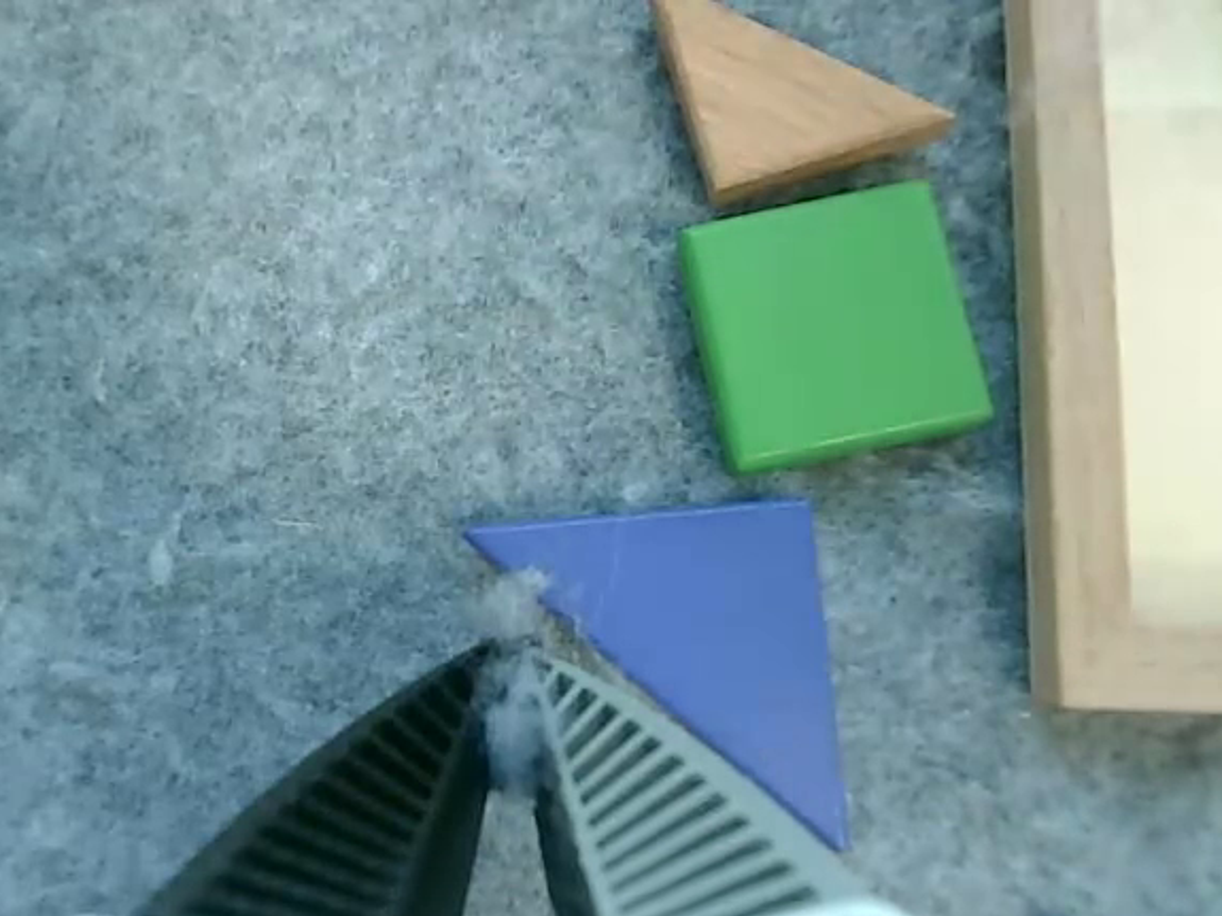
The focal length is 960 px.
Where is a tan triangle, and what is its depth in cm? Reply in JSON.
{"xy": [778, 111], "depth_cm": 13.4}
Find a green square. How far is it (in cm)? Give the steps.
Position in the image: (836, 341)
Edges: (704, 355), (962, 300)
Span in pixels = √((962 − 704)² + (355 − 300)²) = 264 px
True span ≈ 3.5 cm
Depth = focal length × true span ÷ span in pixels = 960 × 3.5 ÷ 264 = 12.7 cm
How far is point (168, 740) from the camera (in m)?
0.140
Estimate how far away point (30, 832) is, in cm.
14.1
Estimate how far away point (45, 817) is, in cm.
14.1
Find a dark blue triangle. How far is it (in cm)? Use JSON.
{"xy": [698, 600], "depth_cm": 12.7}
